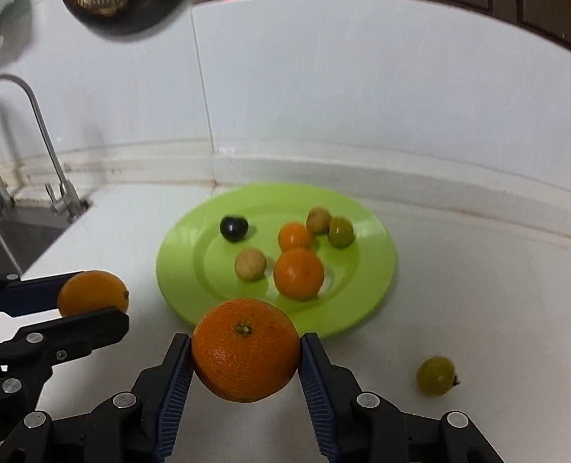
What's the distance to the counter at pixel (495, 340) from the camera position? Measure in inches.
8.3in
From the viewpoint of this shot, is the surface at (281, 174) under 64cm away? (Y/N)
Y
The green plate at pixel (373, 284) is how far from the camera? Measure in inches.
9.6in
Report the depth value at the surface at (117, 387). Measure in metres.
0.186m
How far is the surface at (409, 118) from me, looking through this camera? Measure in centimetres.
32.5cm
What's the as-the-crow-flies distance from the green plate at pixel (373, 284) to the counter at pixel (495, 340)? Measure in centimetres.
12.3cm
